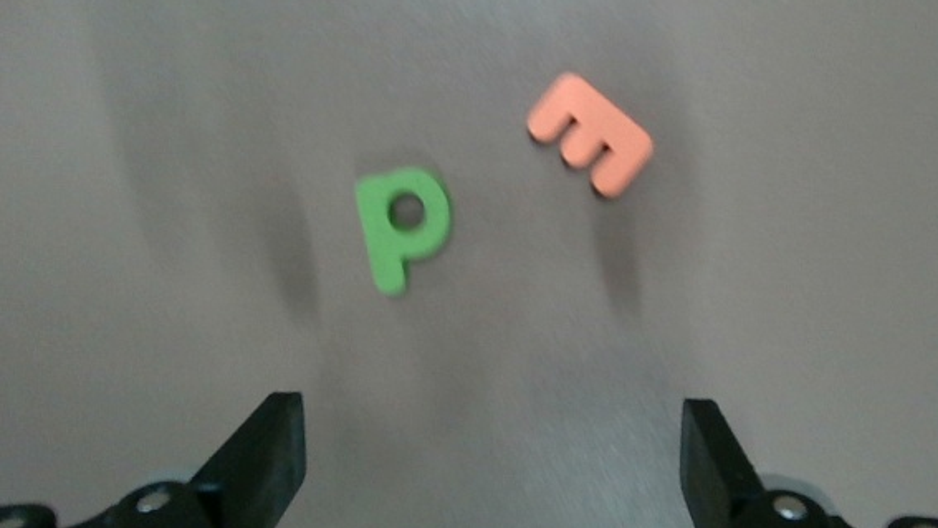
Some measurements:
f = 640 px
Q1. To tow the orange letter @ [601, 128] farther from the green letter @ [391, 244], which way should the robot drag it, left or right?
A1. right

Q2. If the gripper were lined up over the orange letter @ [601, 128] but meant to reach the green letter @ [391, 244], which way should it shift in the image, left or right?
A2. left

